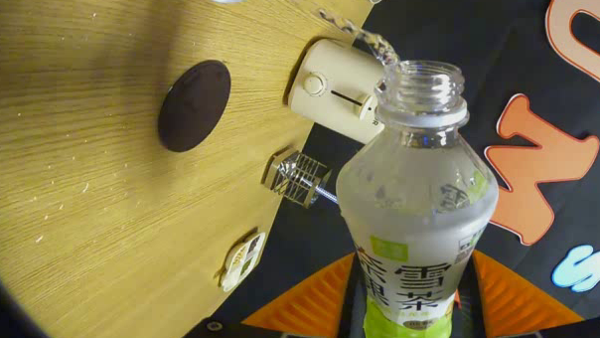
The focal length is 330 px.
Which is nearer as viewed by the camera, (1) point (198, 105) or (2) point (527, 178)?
(1) point (198, 105)

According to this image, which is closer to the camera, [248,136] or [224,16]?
[224,16]

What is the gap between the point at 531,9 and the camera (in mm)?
515

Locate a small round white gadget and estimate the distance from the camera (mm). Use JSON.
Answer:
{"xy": [241, 260], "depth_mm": 636}

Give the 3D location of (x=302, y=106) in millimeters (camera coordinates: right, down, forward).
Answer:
(2, -101, 464)

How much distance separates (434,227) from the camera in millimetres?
86

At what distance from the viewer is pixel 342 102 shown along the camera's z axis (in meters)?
0.431

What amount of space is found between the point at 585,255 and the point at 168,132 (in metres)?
1.050

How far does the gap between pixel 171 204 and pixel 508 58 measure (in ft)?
2.359

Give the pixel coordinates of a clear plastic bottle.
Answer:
(416, 185)

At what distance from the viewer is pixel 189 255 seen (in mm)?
464

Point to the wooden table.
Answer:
(69, 145)

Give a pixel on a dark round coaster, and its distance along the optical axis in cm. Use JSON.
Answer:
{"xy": [194, 105], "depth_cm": 30.1}

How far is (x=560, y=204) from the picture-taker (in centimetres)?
63.3

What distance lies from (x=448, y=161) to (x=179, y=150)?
0.284 meters

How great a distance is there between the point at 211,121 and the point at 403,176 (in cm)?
29.0

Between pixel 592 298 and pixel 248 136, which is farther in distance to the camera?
pixel 592 298

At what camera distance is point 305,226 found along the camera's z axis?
84.9cm

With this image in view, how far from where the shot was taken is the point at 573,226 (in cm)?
63.9

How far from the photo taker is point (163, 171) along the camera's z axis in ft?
1.028

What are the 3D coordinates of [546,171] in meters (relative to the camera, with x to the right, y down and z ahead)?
(0.579, 0.029, 0.619)
